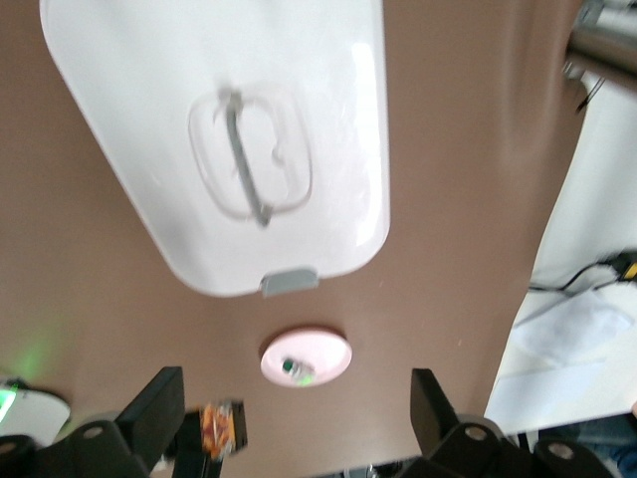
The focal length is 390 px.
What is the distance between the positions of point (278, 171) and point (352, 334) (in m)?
0.502

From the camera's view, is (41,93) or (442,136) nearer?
(41,93)

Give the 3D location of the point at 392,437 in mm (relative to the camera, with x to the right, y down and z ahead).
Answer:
(210, 574, 1132)

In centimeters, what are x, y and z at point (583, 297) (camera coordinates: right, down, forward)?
(55.2, 11.4, 80.5)

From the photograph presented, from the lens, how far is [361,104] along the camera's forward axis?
1.052 ft

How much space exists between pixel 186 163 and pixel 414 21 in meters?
0.295

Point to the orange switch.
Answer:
[221, 430]

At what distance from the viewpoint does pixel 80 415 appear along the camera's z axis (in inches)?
32.61

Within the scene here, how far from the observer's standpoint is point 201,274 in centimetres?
41.0

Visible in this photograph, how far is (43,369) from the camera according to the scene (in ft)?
2.337

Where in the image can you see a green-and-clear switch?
[294, 369]

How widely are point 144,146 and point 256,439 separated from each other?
925 mm

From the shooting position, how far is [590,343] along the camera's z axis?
3.071 ft

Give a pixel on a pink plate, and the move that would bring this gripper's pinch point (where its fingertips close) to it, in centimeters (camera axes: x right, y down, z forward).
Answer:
(324, 351), offset (1.7, 15.7, 61.9)

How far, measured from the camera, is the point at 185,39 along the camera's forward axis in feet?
0.894

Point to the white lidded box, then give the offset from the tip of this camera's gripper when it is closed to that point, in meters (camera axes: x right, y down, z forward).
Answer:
(328, 120), offset (0.017, -0.166, 0.162)

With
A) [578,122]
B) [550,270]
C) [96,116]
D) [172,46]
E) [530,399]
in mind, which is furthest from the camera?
[530,399]

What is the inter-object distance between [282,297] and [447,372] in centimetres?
50.2

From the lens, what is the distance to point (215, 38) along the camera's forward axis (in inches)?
10.82

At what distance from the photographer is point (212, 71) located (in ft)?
0.947

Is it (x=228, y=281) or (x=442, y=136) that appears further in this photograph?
(x=442, y=136)
